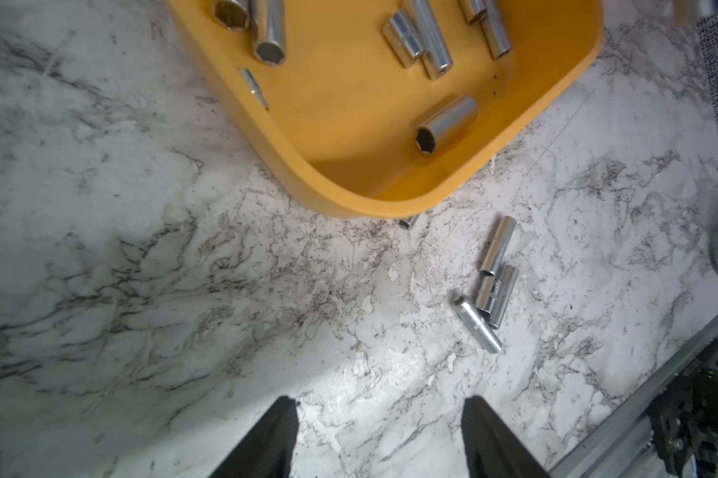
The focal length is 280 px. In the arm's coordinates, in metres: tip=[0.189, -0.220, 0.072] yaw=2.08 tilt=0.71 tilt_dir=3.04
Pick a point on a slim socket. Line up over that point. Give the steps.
Slim socket: at (467, 311)
Going straight down, the gripper lands at: (323, 361)
Offset right in the picture ≈ 0.093 m
Offset up in the picture ≈ 0.020 m
Picture right, in the arm's axes = (cos(yaw), sin(yaw)) = (cos(2.08), sin(2.08)) = (-0.487, 0.873)
Picture up, in the arm's axes = (-sin(yaw), cos(yaw)) = (-0.873, -0.487)
Move = offset right * picture right + offset up * picture up = 0.093 * (-0.487, 0.873) + 0.020 * (-0.873, -0.487) = (-0.063, 0.071) m
New position = tip + move = (0.189, -0.220) + (-0.063, 0.071) = (0.126, -0.149) m
Distance to move = sqrt((-0.063)^2 + 0.071^2) = 0.095 m
Lined up already (within 0.02 m)? 0.095 >= 0.02, so no
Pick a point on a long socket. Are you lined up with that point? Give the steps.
Long socket: at (268, 33)
Going straight down, the gripper lands at: (323, 361)
Offset right in the picture ≈ -0.034 m
Offset up in the picture ≈ 0.152 m
Picture right, in the arm's axes = (cos(yaw), sin(yaw)) = (cos(2.08), sin(2.08)) = (-0.487, 0.873)
Picture up, in the arm's axes = (-sin(yaw), cos(yaw)) = (-0.873, -0.487)
Move = offset right * picture right + offset up * picture up = -0.034 * (-0.487, 0.873) + 0.152 * (-0.873, -0.487) = (-0.116, -0.104) m
New position = tip + move = (0.189, -0.220) + (-0.116, -0.104) = (0.073, -0.324) m
Distance to move = sqrt((-0.116)^2 + (-0.104)^2) = 0.156 m
Lined up (within 0.02 m)? 0.156 >= 0.02, so no
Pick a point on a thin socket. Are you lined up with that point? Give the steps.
Thin socket: at (455, 117)
Going straight down, the gripper lands at: (323, 361)
Offset right in the picture ≈ 0.077 m
Offset up in the picture ≈ 0.137 m
Picture right, in the arm's axes = (cos(yaw), sin(yaw)) = (cos(2.08), sin(2.08)) = (-0.487, 0.873)
Picture up, in the arm's axes = (-sin(yaw), cos(yaw)) = (-0.873, -0.487)
Move = offset right * picture right + offset up * picture up = 0.077 * (-0.487, 0.873) + 0.137 * (-0.873, -0.487) = (-0.157, 0.001) m
New position = tip + move = (0.189, -0.220) + (-0.157, 0.001) = (0.032, -0.219) m
Distance to move = sqrt((-0.157)^2 + 0.001^2) = 0.157 m
Lined up (within 0.02 m)? 0.157 >= 0.02, so no
